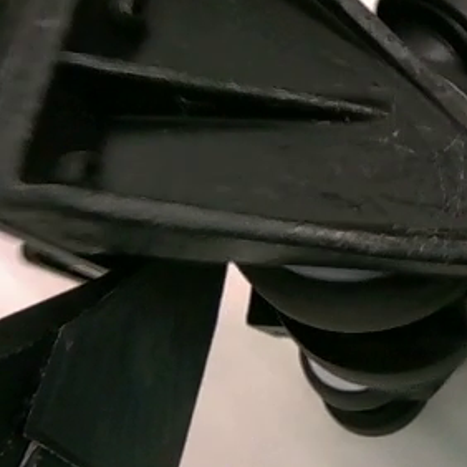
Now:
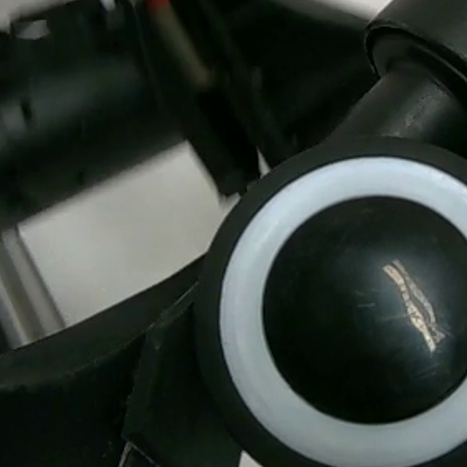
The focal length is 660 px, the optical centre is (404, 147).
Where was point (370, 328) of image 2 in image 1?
moved
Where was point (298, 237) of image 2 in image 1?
moved
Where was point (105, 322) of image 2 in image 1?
on the gripper
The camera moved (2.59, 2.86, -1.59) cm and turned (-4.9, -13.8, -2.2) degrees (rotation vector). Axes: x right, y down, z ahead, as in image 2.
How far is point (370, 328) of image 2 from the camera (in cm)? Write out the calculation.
In image 1: it moved, so can't triangulate
Estimated depth ≈ 9.1 cm
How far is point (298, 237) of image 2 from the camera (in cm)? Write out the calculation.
In image 1: it moved, so can't triangulate
Estimated depth ≈ 9.6 cm
